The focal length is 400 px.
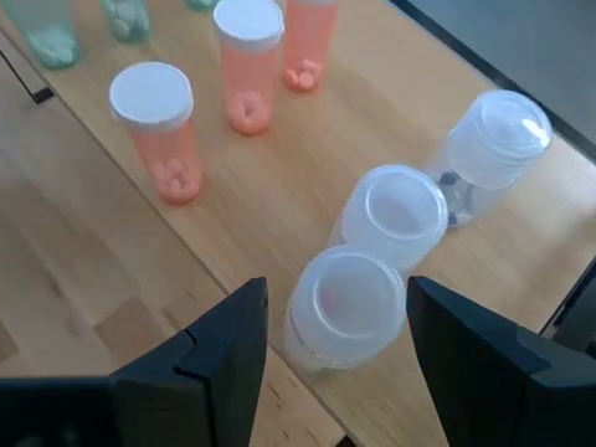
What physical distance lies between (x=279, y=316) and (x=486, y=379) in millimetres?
107

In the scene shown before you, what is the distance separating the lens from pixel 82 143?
0.36 meters

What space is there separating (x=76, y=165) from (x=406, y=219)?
321 millimetres

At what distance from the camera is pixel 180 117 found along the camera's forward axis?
134 mm

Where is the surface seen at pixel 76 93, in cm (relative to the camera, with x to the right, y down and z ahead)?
(-11.3, -6.6, 20.5)

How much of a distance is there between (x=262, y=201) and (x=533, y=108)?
0.12 m

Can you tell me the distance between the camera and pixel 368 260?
0.11 m

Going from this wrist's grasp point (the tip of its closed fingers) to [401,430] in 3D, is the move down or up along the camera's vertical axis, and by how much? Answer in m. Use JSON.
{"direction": "down", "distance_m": 0.062}

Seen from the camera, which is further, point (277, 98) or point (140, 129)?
point (277, 98)

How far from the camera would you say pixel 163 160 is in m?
0.15

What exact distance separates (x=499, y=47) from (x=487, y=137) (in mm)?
1968

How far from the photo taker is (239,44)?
0.15 m

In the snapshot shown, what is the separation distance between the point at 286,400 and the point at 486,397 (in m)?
0.24

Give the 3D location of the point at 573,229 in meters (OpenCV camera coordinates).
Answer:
(0.141, 0.003, 0.202)

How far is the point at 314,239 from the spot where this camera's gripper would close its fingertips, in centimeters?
7.7

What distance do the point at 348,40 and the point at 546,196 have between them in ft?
0.47

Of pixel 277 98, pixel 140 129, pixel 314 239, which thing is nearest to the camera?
pixel 140 129

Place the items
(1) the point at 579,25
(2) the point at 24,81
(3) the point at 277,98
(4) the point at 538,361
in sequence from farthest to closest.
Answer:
(1) the point at 579,25, (2) the point at 24,81, (3) the point at 277,98, (4) the point at 538,361

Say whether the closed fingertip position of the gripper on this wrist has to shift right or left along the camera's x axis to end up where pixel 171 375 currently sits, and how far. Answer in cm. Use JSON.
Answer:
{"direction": "left", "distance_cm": 3.1}

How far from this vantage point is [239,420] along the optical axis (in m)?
0.07

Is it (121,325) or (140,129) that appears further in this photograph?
(121,325)

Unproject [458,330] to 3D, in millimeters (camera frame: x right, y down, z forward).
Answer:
(31, 21, 77)

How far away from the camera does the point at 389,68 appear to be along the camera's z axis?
0.768ft

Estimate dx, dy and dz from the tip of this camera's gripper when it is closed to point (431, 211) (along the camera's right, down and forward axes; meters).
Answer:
(0.030, -0.023, 0.020)

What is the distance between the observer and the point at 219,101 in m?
0.21

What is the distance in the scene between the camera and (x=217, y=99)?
21.3 cm

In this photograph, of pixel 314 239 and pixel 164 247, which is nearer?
pixel 314 239
